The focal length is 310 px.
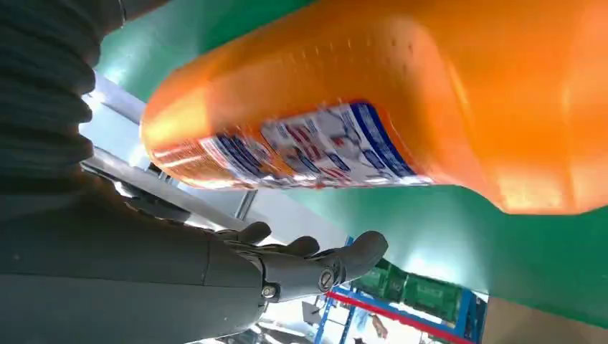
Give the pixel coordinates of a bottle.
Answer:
(401,107)

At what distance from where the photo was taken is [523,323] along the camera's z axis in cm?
49.6

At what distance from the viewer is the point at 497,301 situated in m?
0.526

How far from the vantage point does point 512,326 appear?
1.644ft
